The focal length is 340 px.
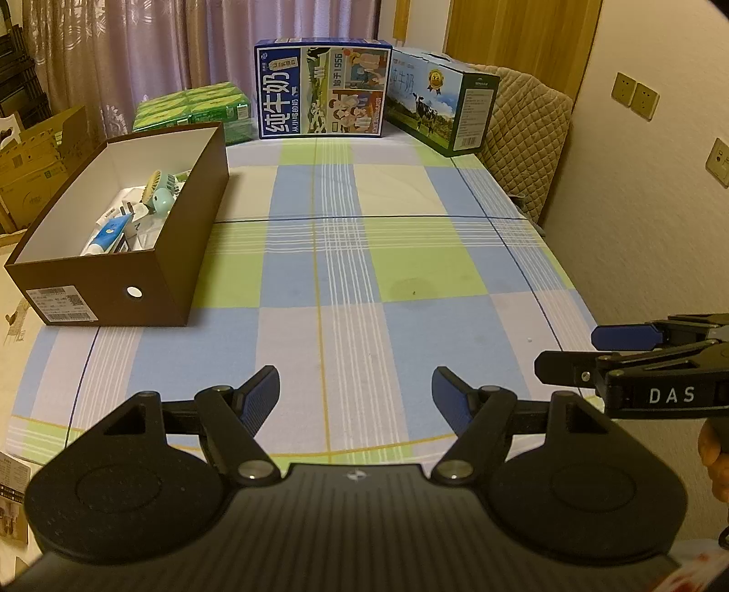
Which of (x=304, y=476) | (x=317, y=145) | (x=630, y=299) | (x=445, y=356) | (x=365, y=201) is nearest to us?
(x=304, y=476)

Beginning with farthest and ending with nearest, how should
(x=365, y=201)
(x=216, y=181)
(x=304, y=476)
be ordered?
1. (x=365, y=201)
2. (x=216, y=181)
3. (x=304, y=476)

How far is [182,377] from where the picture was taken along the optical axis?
1.031ft

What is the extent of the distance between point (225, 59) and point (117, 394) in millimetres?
1568

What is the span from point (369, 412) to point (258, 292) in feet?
0.651

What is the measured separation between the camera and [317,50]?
21.82 inches

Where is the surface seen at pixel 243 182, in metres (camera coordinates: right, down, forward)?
(-0.209, -0.193, 0.571)

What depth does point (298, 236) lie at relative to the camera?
19.09 inches

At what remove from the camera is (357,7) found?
3.820 ft

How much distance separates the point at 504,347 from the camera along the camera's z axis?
378 millimetres

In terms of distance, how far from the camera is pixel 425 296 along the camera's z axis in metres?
0.423

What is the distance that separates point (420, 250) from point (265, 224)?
0.235 meters

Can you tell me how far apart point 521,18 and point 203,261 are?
3.185 feet

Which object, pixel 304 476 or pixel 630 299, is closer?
pixel 304 476

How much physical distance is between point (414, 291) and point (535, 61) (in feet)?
2.774

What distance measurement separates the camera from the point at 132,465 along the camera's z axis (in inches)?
2.05

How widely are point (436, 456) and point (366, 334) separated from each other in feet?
0.505

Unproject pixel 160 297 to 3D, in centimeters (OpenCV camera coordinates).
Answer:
(-20.9, 0.9, 31.5)

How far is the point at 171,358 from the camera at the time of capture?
327mm

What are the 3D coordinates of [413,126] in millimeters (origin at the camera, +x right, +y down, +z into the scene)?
(130, -387, 738)

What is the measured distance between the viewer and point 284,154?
645 millimetres

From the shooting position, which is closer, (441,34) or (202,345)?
(202,345)

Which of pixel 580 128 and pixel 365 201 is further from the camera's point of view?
pixel 580 128
